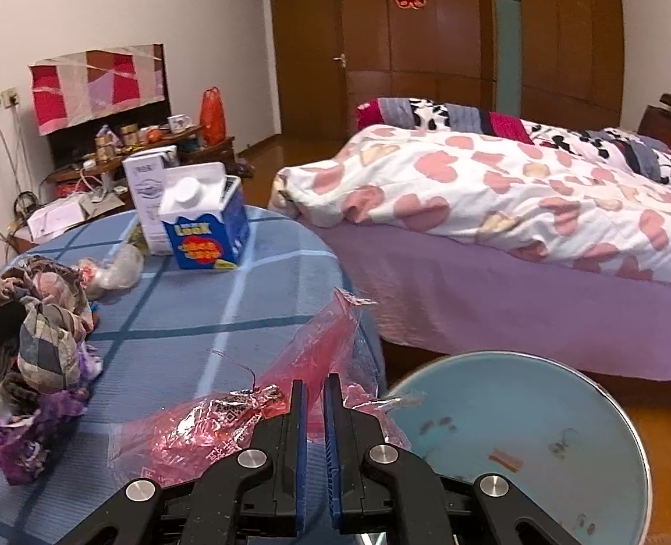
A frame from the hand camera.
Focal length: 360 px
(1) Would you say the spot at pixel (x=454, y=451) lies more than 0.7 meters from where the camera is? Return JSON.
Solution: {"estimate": false}
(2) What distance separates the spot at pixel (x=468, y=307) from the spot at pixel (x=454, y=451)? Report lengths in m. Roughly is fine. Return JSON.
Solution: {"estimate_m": 0.52}
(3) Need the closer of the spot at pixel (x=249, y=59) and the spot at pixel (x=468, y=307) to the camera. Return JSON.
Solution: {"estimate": "spot at pixel (x=468, y=307)"}
